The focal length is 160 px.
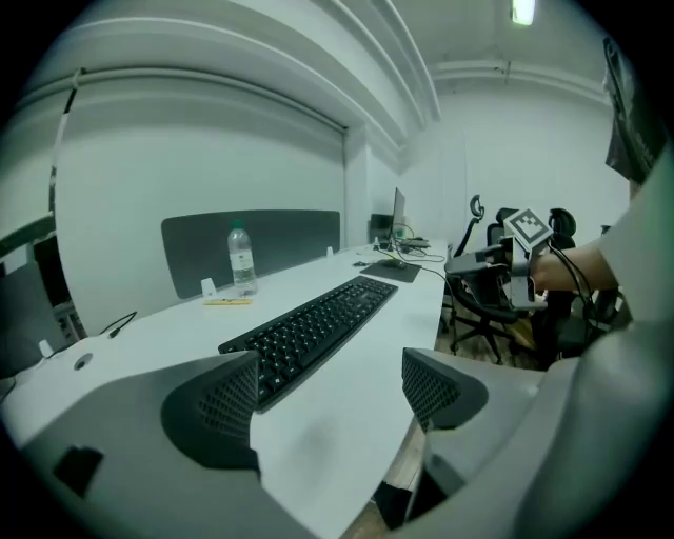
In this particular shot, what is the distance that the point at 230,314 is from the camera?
1.131 feet

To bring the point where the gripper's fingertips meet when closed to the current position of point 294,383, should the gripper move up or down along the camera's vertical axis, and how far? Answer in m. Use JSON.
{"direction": "down", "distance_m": 0.095}

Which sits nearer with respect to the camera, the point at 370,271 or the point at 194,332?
the point at 194,332

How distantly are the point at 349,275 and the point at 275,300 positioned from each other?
0.291m

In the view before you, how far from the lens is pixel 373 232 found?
1313 millimetres

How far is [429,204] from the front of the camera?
179.7 centimetres

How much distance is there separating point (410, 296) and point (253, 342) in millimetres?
401

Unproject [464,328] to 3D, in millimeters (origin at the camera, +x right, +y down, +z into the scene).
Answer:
(1288, 597, 1299)

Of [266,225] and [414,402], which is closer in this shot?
[414,402]

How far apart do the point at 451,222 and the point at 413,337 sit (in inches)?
81.60

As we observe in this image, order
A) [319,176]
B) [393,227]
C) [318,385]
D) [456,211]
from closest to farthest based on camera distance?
[318,385] < [319,176] < [393,227] < [456,211]

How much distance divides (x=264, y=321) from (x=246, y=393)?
0.291 metres

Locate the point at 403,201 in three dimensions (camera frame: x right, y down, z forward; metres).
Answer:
(0.704, -0.727, 1.537)

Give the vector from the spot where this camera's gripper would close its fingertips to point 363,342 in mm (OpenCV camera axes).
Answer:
(39, 76, 157)

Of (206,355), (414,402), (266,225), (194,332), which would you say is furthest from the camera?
(266,225)

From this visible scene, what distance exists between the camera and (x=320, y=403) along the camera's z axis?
0.534ft

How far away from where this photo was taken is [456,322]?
4.641 feet

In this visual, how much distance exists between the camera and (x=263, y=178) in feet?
2.436

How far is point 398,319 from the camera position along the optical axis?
1.073ft

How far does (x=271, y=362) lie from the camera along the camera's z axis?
20.0 centimetres

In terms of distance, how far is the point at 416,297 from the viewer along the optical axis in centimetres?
42.0

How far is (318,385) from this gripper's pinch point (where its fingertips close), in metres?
0.135

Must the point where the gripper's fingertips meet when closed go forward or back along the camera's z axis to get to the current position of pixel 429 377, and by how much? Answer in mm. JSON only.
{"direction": "back", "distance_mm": 49}

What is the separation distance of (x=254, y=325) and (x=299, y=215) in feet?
1.658

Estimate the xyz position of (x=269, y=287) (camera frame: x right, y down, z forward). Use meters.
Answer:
(-0.224, 0.059, 0.496)

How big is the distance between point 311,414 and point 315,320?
0.553 feet
